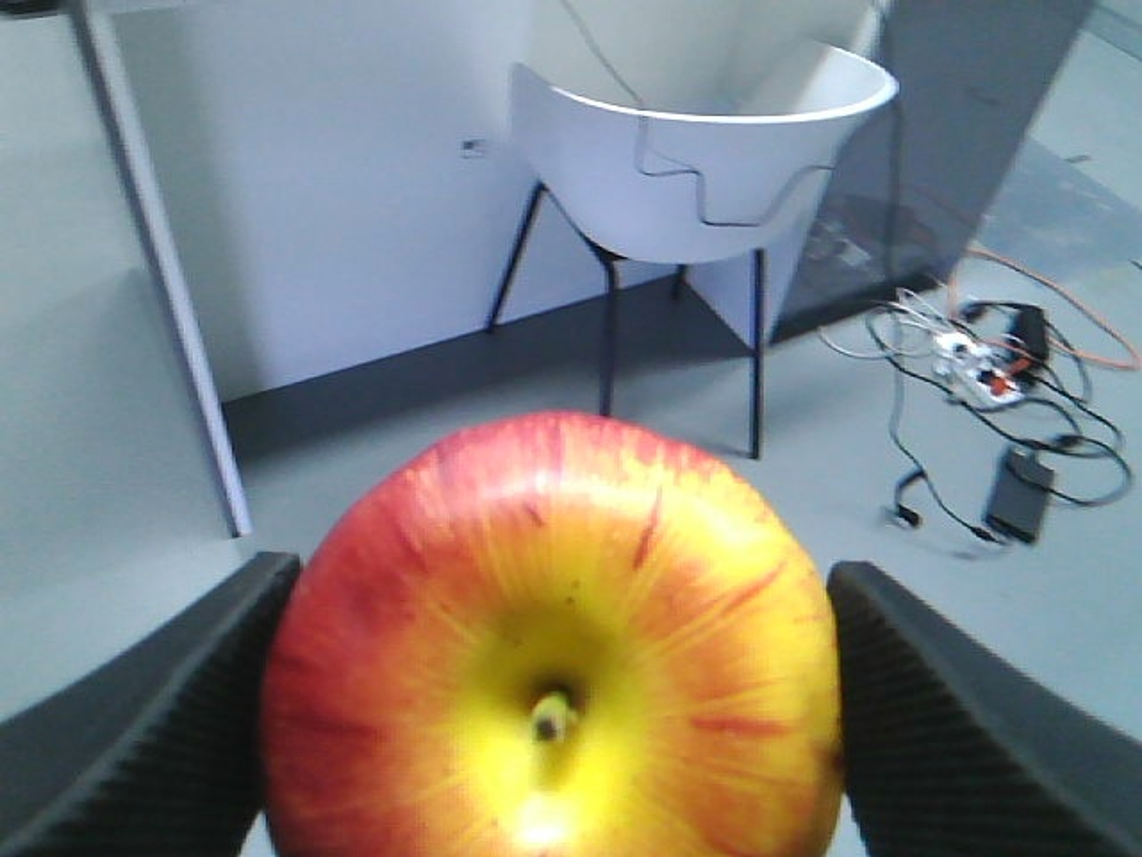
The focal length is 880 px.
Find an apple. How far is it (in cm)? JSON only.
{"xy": [557, 643], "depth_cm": 10.6}
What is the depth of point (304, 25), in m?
1.274
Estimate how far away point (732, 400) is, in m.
1.891
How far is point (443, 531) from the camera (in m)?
0.106
